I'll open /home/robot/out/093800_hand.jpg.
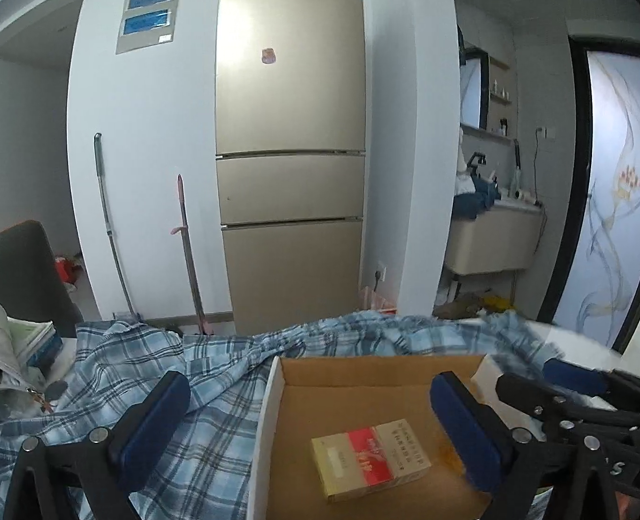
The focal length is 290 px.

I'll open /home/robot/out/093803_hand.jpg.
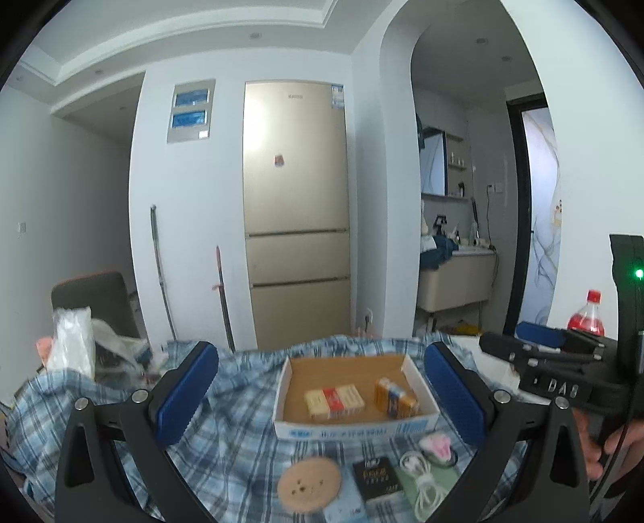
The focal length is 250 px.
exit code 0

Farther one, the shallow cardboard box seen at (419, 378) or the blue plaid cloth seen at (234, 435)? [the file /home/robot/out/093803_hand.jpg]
shallow cardboard box
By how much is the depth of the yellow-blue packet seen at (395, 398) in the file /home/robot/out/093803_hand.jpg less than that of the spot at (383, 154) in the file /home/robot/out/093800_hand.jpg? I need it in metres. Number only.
1.07
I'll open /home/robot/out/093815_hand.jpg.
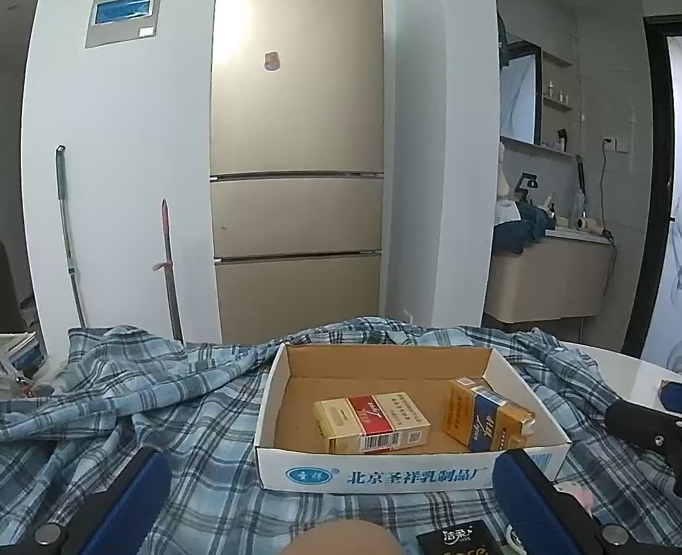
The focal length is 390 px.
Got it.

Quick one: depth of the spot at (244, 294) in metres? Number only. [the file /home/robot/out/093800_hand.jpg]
1.08
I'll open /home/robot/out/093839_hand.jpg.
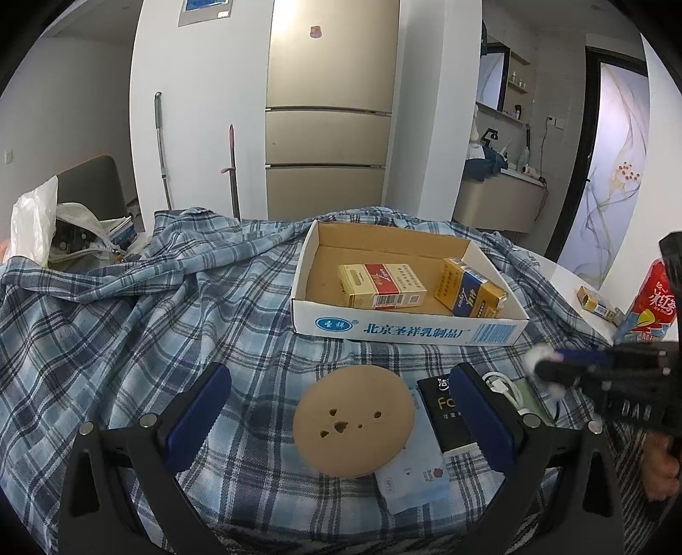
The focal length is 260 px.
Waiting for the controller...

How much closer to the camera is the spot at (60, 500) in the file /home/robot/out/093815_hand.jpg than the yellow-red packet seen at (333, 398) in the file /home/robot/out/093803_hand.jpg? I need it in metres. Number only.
0.17
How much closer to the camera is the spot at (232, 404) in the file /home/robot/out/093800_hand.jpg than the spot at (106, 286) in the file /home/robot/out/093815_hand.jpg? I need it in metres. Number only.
1.23
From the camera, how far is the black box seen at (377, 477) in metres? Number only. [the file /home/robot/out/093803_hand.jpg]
0.21
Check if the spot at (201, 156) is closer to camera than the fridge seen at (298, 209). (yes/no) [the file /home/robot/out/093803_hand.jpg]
no
